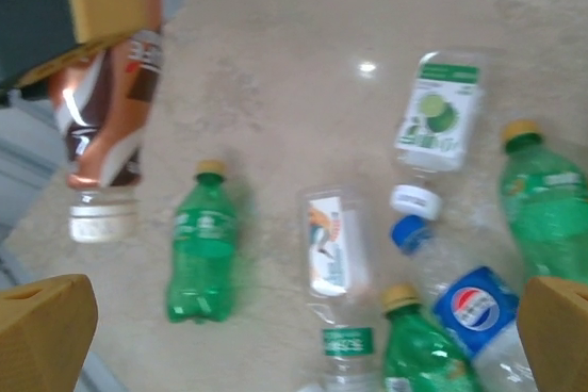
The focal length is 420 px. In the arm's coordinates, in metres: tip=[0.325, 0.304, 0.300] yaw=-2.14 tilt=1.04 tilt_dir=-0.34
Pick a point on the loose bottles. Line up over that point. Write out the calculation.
Loose bottles: at (556, 222)
Going straight down, the gripper lands at: (437, 360)
Error right in the image ≈ 0.095 m
Error up in the image ≈ 0.082 m
Image right, in the arm's axes = (cos(yaw), sin(yaw)) = (cos(-2.14), sin(-2.14)) = (-0.539, -0.842)
Image up, in the arm's axes = (-sin(yaw), cos(yaw)) = (0.842, -0.539)
Move = error right · image right + error up · image up = 0.095 · (-0.539, -0.842) + 0.082 · (0.842, -0.539) = (0.018, -0.124) m
Target = tip + move = (0.325, 0.304) + (0.018, -0.124) = (0.343, 0.180) m
Length of the move = √(0.018² + (-0.124)²) = 0.125 m
Lined up before the move (within 0.02 m)? 0.125 ≥ 0.02, so no
